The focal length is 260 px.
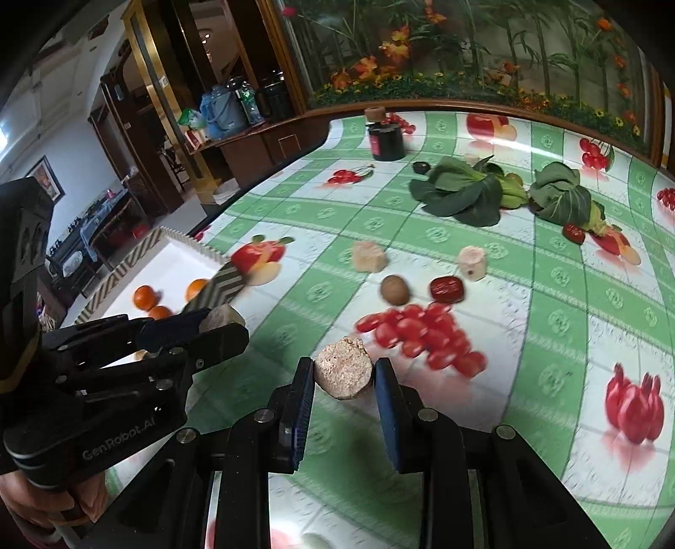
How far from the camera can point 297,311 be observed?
0.213 m

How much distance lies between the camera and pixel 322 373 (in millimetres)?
113

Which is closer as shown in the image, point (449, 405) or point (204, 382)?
point (449, 405)

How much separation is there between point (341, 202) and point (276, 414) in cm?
28.3

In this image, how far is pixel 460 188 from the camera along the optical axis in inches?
9.42

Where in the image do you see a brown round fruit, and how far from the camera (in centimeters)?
(395,289), 18.0 centimeters

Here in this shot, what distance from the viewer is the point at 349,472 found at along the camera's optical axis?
12.6 cm

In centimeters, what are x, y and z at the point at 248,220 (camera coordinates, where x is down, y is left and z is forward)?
(-11.6, 13.2, 34.7)

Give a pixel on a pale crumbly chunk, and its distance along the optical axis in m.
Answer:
[344,372], 0.111 m

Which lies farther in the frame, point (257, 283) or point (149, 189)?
point (149, 189)

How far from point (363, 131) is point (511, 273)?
1.448 ft

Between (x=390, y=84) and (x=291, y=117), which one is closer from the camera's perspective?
(x=390, y=84)

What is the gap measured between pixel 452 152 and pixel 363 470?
1.472 ft

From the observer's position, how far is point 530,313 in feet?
0.512

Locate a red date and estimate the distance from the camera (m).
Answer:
[446, 288], 0.172 m

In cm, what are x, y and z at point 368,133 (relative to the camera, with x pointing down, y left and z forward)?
(-26.8, -4.7, 35.4)

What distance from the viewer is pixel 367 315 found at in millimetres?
193

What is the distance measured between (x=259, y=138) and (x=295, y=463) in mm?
1499

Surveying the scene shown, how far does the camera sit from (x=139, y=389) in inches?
2.75

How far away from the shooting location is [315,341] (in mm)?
189

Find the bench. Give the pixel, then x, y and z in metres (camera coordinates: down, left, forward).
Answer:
(549,338), at (0.027, -0.149, 0.140)
